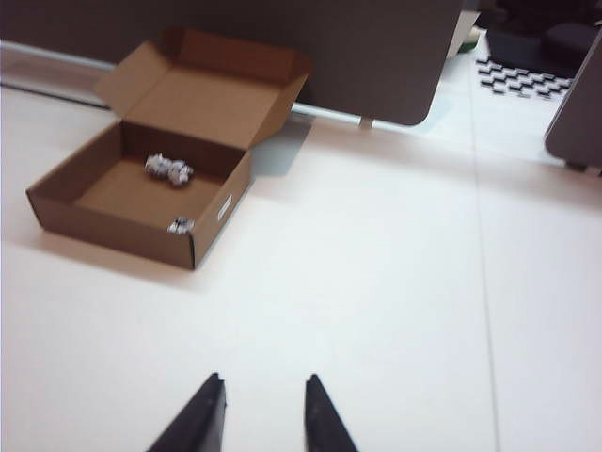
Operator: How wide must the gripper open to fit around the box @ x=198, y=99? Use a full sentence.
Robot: The width across the box @ x=198, y=99 works out to 10.2 inches.
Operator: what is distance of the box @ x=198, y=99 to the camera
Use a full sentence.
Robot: The box @ x=198, y=99 lies at roughly 26.7 inches from the camera.
